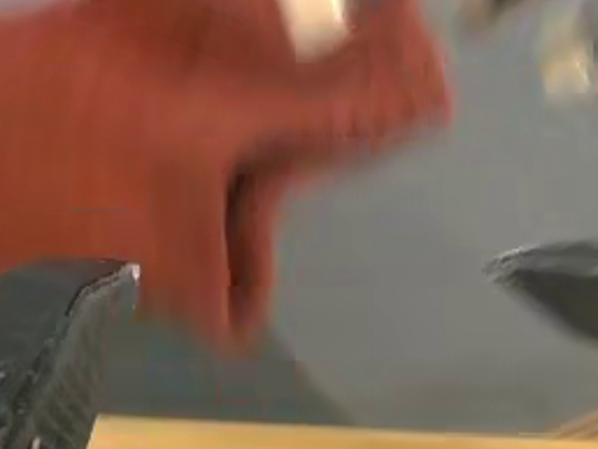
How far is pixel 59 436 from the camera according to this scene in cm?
7.7

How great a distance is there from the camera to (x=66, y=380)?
77 mm

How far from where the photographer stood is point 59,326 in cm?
7.8

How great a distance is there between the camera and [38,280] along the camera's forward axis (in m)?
0.087

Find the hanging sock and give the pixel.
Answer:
(66, 136)
